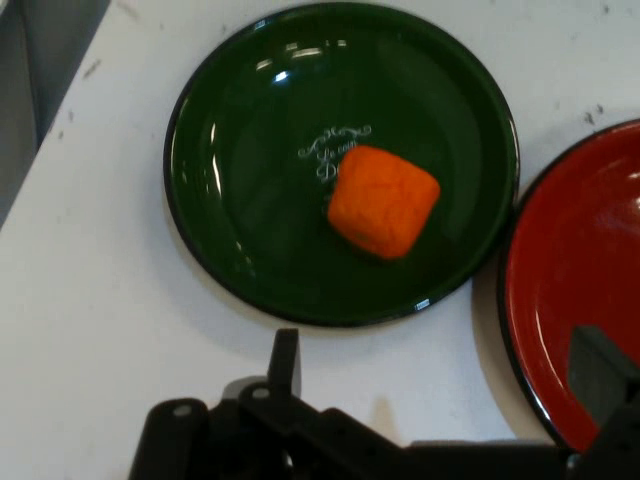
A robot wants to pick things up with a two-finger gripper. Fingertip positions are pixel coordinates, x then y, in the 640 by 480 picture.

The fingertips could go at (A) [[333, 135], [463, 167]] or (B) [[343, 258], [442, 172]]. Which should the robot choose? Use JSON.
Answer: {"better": "B", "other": "slips"}

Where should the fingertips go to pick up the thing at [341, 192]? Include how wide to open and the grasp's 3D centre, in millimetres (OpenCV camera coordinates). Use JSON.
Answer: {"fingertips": [[361, 271], [403, 155]], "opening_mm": 82, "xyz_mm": [38, -17, 370]}

